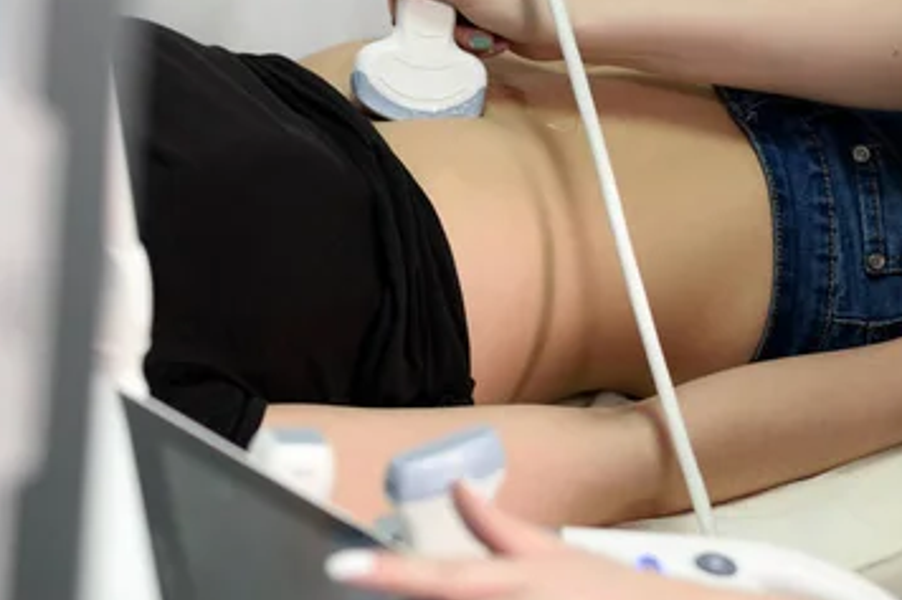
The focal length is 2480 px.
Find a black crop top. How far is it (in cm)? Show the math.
Location: (282, 244)
Edge pixels: (135, 21), (388, 406)
Apparent span = √((388 - 135)² + (406 - 21)²) = 461 px
Real span ≈ 25.3 cm
Depth = focal length × real span / apparent span = 2480 × 25.3 / 461 = 136.1 cm
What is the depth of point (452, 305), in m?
1.406
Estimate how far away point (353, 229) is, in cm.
138.2
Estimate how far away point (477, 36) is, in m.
1.577
